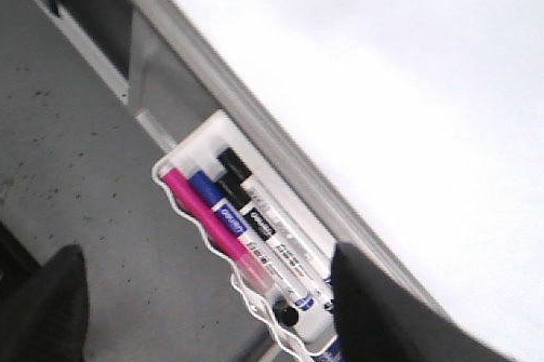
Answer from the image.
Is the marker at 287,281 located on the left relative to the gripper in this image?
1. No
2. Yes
1.

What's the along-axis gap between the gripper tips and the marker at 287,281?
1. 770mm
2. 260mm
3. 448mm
2.

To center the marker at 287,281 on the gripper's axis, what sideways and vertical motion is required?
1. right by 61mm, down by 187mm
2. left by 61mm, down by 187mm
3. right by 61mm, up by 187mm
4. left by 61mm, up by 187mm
1.

